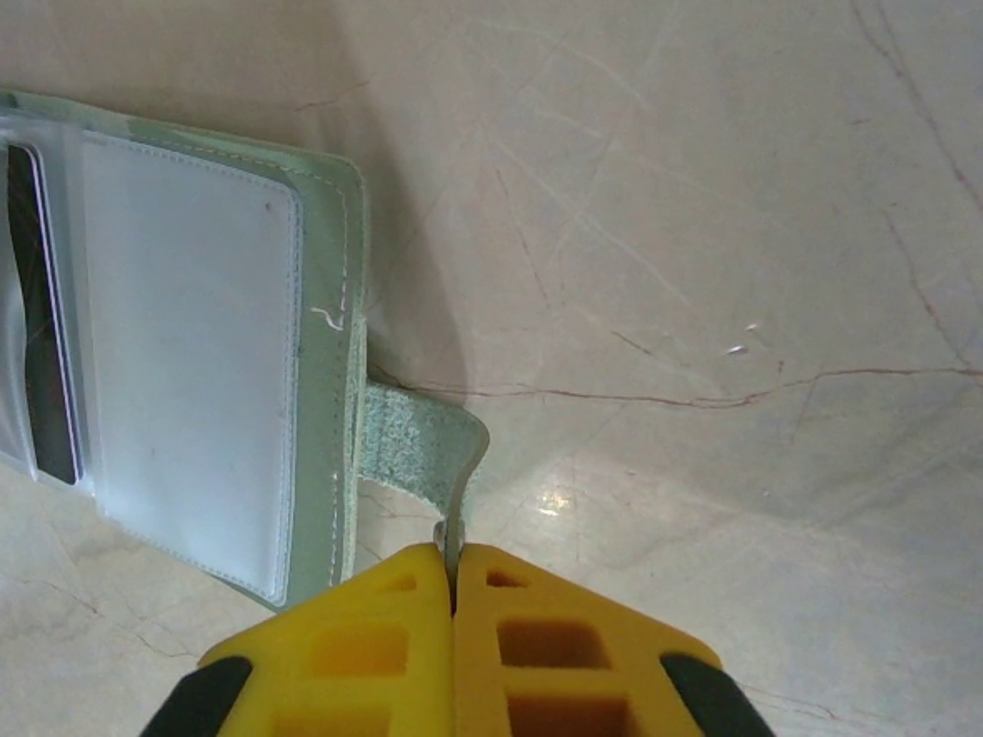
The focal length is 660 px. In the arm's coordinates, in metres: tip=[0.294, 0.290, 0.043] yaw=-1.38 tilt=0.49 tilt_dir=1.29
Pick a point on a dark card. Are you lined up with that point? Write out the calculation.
Dark card: at (42, 320)
Spot straight below the gripper: (524, 493)
Error right in the picture ≈ -0.106 m
Error up in the picture ≈ 0.028 m
Picture right, in the arm's axes = (cos(yaw), sin(yaw)) = (cos(-1.38), sin(-1.38)) = (0.190, -0.982)
Picture up, in the arm's axes = (-sin(yaw), cos(yaw)) = (0.982, 0.190)
Move = error right × picture right + error up × picture up = -0.106 × (0.190, -0.982) + 0.028 × (0.982, 0.190) = (0.007, 0.109) m
Goal = tip + move = (0.294, 0.290) + (0.007, 0.109) = (0.301, 0.399) m
Length of the move = √(0.007² + 0.109²) = 0.109 m
Lined up (within 0.02 m)? 0.109 ≥ 0.02, so no
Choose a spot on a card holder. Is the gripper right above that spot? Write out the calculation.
Card holder: at (325, 354)
Spot straight below the gripper: (524, 493)
Error right in the picture ≈ -0.031 m
Error up in the picture ≈ 0.027 m
Picture right, in the arm's axes = (cos(yaw), sin(yaw)) = (cos(-1.38), sin(-1.38)) = (0.190, -0.982)
Picture up, in the arm's axes = (-sin(yaw), cos(yaw)) = (0.982, 0.190)
Move = error right × picture right + error up × picture up = -0.031 × (0.190, -0.982) + 0.027 × (0.982, 0.190) = (0.021, 0.036) m
Goal = tip + move = (0.294, 0.290) + (0.021, 0.036) = (0.315, 0.326) m
Length of the move = √(0.021² + 0.036²) = 0.042 m
Lined up (within 0.02 m)? 0.042 ≥ 0.02, so no
